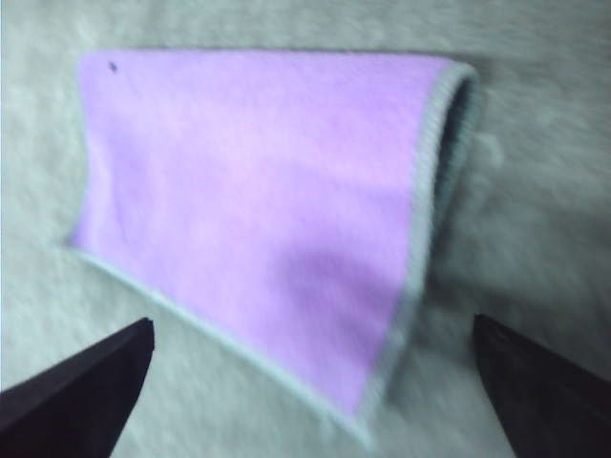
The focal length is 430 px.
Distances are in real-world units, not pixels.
Distance of pixel (558, 125) relative to pixel (373, 243)? Use a full sentence.
Answer: The real-world distance between pixel (373, 243) and pixel (558, 125) is approximately 6.1 centimeters.
what depth is pixel (118, 350) at
Use a full sentence.
Answer: From the lens, pixel (118, 350) is about 9.9 centimeters away.
What's the camera depth reading for pixel (373, 243)? Use a full sentence.
Answer: The z-distance from the camera to pixel (373, 243) is 13.5 centimeters.
